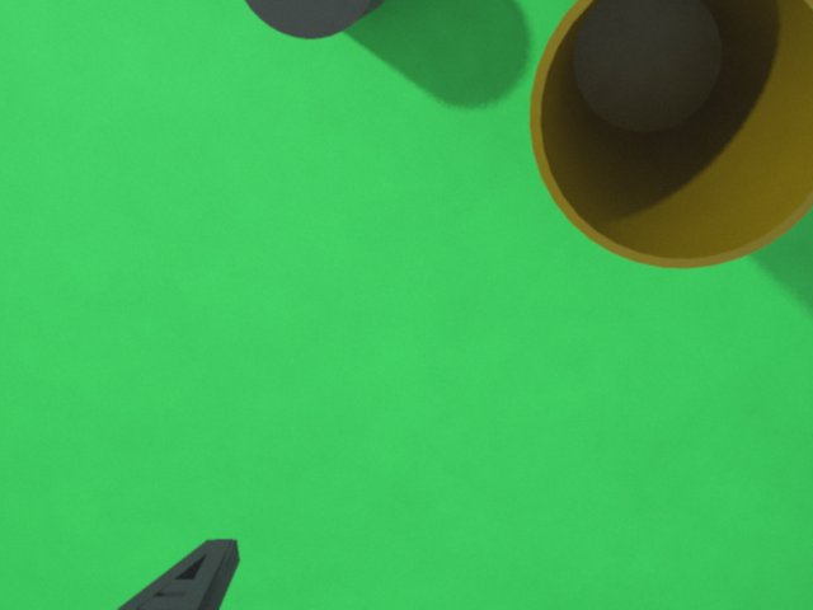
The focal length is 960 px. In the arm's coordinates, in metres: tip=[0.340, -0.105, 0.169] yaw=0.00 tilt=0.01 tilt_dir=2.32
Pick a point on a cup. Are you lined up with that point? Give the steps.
Cup: pixel (690, 122)
Where the gripper would land: (530, 192)
Offset right in the picture ~ 0.059 m
Offset up in the picture ~ 0.030 m
Picture right, in the arm's axes = (cos(yaw), sin(yaw)) = (cos(0.00), sin(0.00)) = (1.000, 0.000)
Picture up, in the arm's axes = (-sin(yaw), cos(yaw)) = (0.000, 1.000)
Move = offset right * picture right + offset up * picture up = 0.059 * (1.000, 0.000) + 0.030 * (0.000, 1.000) = (0.059, 0.030) m
Target = tip + move = (0.340, -0.105) + (0.059, 0.030) = (0.399, -0.075) m
Length of the move = sqrt(0.059**2 + 0.030**2) = 0.066 m
Lined up (within 0.02 m)? 0.066 >= 0.02, so no
